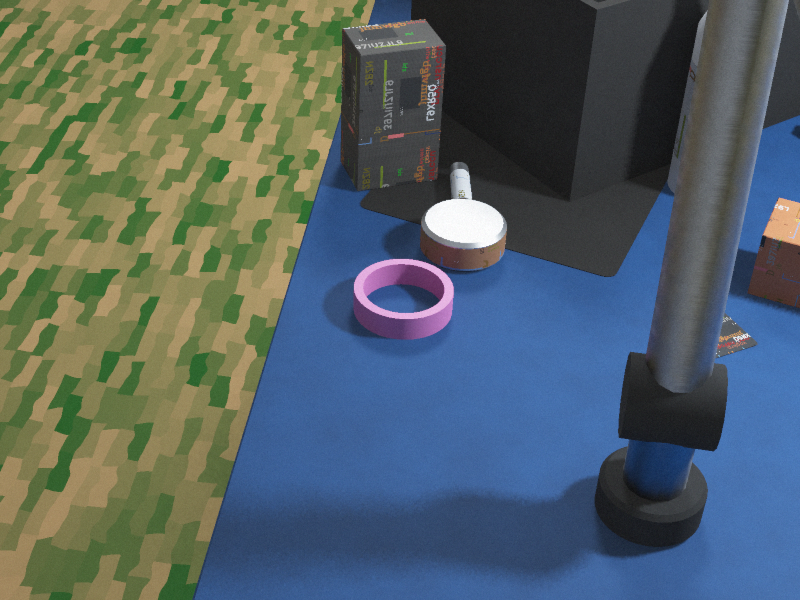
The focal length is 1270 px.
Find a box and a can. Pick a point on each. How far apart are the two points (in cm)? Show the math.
Box: pixel (391, 103), depth ~ 130.1 cm
Can: pixel (463, 235), depth ~ 123.5 cm
Difference in the image plane ~ 15.5 cm
Depth difference = 130.1 - 123.5 = 6.6 cm
Distance = sqrt(difference in the image plane**2 + depth difference**2) = sqrt(15.5**2 + 6.6**2) = 16.8 cm
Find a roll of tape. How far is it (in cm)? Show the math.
Position in the image: (403, 321)
Opposite edges: (354, 296), (452, 301)
Apparent size = sqrt((452 - 354)**2 + (301 - 296)**2) = 98 px
Physical size ~ 9.0 cm
Depth = focal length * physical size / apparent size = 1270 * 9.0 / 98 = 116.6 cm
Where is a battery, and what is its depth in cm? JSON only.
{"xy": [460, 181], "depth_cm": 133.9}
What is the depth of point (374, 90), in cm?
128.6
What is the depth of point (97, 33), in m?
3.05
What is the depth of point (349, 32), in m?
1.30
